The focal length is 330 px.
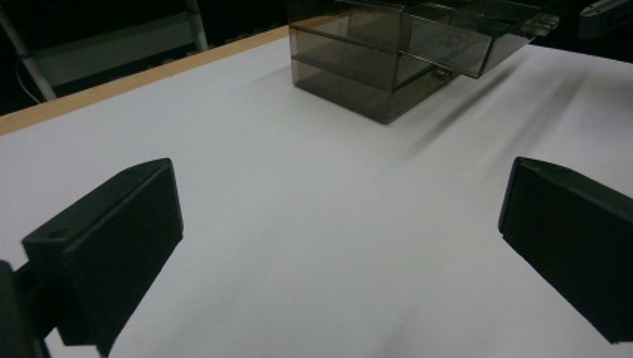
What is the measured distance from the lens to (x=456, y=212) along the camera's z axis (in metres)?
0.230

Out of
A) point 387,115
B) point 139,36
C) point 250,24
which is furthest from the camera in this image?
point 250,24

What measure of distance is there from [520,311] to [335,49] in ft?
0.845

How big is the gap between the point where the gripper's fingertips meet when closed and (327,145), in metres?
0.187

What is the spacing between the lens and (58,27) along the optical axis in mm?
1342

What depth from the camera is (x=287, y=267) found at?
0.199 m

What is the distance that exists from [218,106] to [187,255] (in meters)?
0.200

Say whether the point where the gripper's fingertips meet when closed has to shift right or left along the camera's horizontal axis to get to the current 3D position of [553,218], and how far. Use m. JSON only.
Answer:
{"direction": "right", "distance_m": 0.046}

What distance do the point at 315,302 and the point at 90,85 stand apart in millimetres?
1722

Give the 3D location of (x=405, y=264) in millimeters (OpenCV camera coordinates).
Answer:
(54, 52, 198)

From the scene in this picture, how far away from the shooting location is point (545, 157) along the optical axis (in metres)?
0.275

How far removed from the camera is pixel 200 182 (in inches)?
10.24

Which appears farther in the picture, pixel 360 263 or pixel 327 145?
pixel 327 145

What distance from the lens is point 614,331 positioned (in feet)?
0.213

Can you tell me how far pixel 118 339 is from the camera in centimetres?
16.8

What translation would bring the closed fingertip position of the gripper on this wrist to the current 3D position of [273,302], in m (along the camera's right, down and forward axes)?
(-0.034, 0.067, 0.070)

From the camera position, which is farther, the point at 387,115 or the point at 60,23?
the point at 60,23

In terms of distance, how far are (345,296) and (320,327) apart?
0.90 inches

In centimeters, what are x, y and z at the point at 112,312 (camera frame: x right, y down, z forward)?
(-4.0, 2.6, 6.3)

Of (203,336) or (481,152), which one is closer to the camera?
(203,336)

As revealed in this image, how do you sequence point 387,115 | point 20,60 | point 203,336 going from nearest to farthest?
point 203,336 < point 387,115 < point 20,60

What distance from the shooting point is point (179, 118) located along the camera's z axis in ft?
1.107

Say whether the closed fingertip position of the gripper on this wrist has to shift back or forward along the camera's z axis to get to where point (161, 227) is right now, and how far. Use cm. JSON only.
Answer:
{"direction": "back", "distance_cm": 3.1}

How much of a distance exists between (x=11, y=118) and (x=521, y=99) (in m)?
0.570

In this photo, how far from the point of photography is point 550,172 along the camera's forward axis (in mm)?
79

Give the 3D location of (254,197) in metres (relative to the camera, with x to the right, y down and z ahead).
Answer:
(-0.047, 0.014, 0.246)

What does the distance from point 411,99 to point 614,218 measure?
28.4cm
